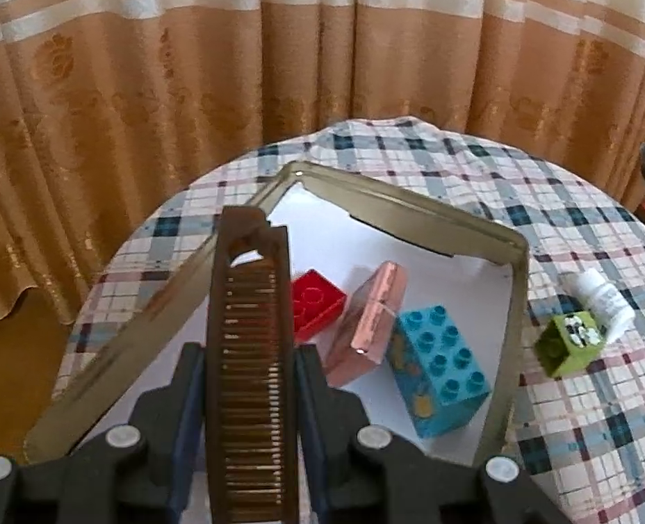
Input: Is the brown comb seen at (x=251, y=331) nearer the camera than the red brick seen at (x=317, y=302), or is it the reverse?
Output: That would be the brown comb.
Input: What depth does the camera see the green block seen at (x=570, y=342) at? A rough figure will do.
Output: Depth: 10in.
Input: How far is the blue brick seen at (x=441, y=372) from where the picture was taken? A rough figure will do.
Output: About 8in from the camera.
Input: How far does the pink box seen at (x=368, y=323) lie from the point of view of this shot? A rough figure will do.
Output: I'd estimate 9in.
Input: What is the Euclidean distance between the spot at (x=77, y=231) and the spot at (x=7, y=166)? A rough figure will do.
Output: About 7in.
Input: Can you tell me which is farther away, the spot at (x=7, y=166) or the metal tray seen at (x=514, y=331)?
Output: The farther one is the spot at (x=7, y=166).
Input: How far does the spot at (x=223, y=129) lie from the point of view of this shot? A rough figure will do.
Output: Estimated at 25in.
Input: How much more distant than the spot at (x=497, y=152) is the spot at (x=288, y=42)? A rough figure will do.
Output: Just about 4in.
